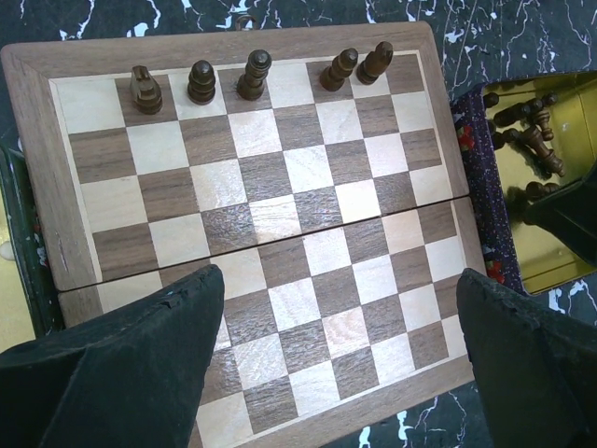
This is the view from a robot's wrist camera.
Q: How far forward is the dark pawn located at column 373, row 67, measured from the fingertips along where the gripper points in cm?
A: 18.0 centimeters
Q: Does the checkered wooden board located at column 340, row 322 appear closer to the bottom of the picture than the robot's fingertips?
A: yes
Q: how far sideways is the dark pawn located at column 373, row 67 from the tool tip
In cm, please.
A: 2.2 centimeters to the right
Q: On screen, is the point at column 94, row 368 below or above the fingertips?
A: below
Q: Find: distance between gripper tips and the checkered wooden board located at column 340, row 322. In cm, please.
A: 14.2 centimeters
